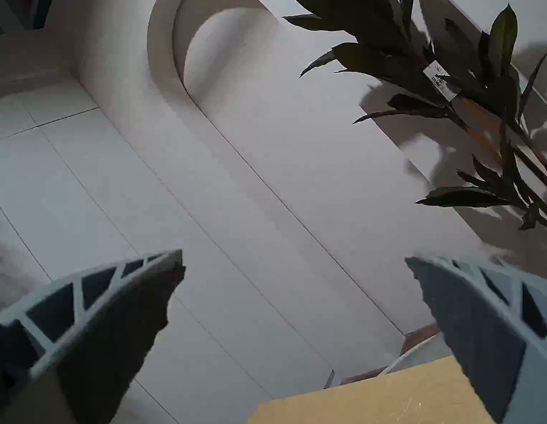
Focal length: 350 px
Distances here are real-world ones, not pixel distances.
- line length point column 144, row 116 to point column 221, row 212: 0.71 m
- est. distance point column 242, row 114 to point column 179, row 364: 1.28 m
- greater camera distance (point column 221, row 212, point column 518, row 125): Point column 221, row 212
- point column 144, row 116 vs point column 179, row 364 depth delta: 0.30 m
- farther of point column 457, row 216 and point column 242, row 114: Point column 242, row 114
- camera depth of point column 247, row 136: 1.92 m
